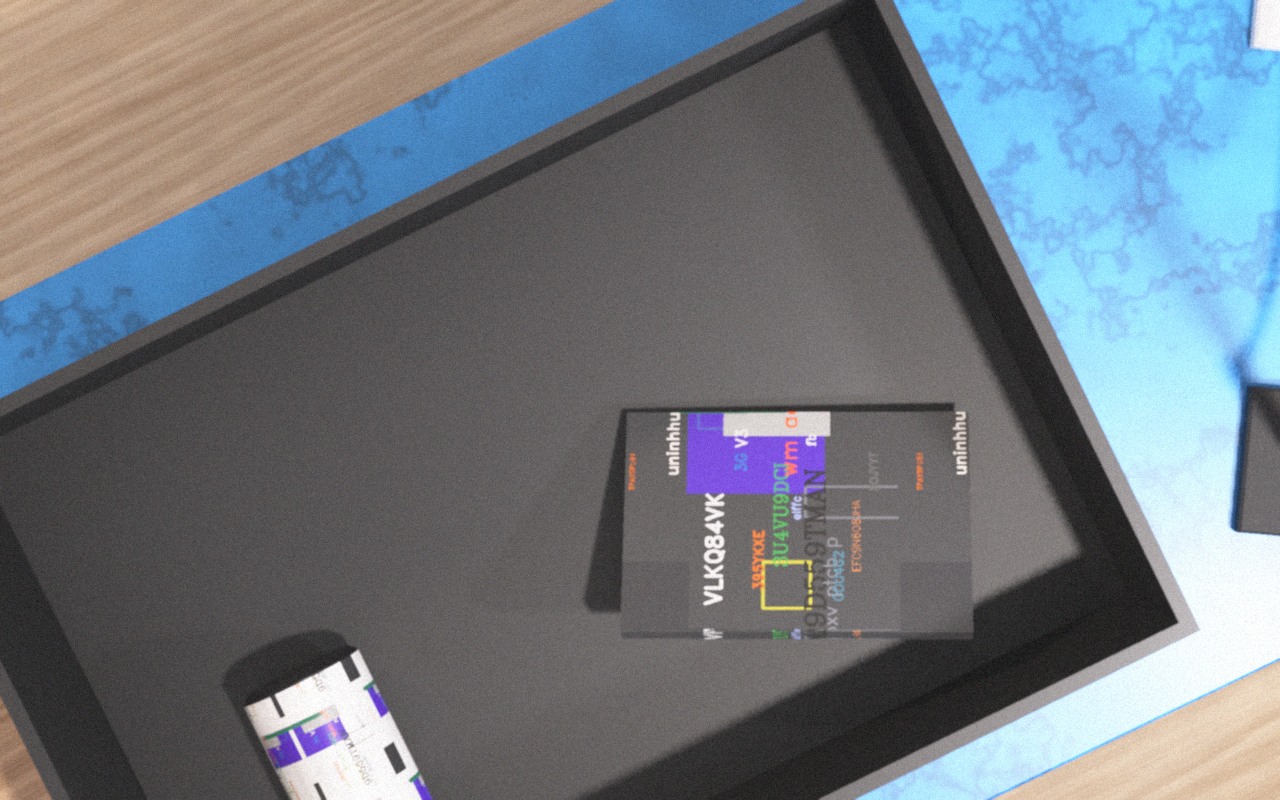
The z-distance from the camera to the book at (797,526) is 5.6 ft.
The depth of pixel (696,501) is 5.6 ft.
Judging by eye, pixel (134,675) is 5.8 ft from the camera.
Pixel (788,115) and pixel (129,139) differ in depth, and the closer of them is pixel (788,115).
Looking through the camera, pixel (926,178) is about 5.7 ft away.
